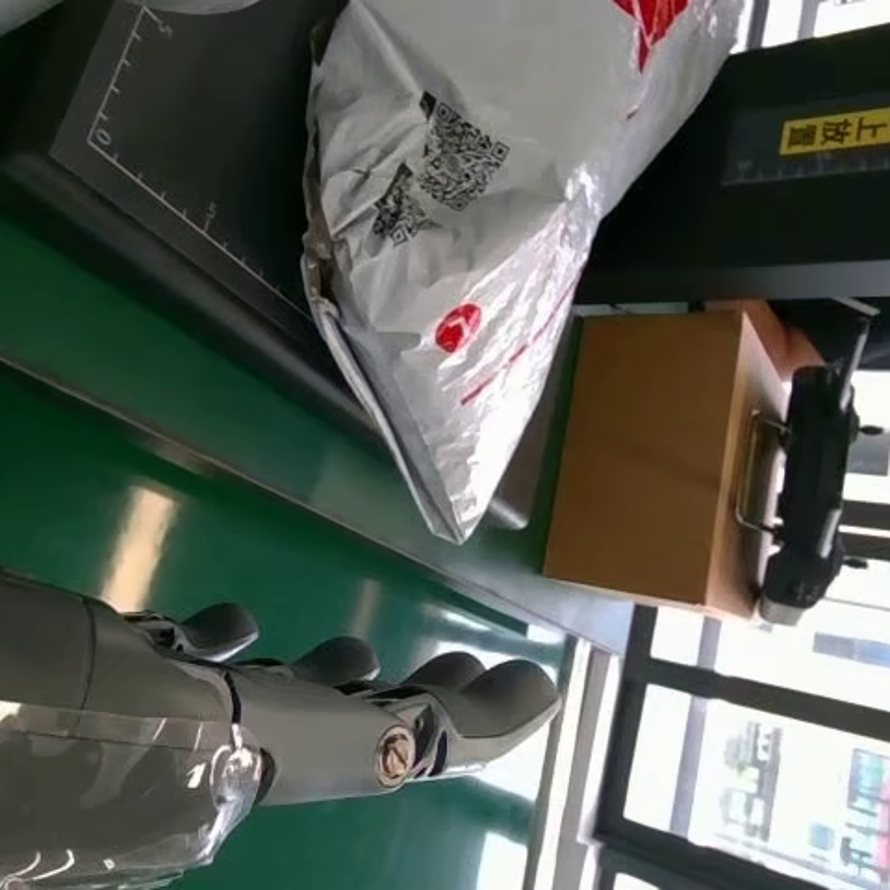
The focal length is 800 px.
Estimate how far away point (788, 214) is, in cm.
42.8
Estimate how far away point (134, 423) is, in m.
0.29
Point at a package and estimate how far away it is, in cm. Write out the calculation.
Pixel: (495, 106)
Edge pixels: (308, 118), (583, 264)
Span in the image = √((583 − 308)² + (264 − 118)²) = 311 px
Real span ≈ 12.2 cm
Depth = focal length × real span ÷ span in the image = 800 × 12.2 ÷ 311 = 31.4 cm
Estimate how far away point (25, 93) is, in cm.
22.7
